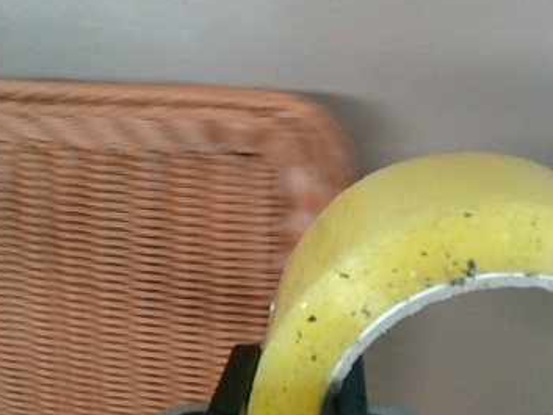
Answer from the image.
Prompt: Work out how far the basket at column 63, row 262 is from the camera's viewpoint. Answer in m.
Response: 0.355

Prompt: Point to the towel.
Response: can't see any towel

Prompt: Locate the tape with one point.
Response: column 502, row 215

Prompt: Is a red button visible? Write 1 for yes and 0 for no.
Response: 0

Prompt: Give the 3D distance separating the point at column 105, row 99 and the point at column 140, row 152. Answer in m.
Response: 0.062

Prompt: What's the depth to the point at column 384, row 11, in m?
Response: 0.296

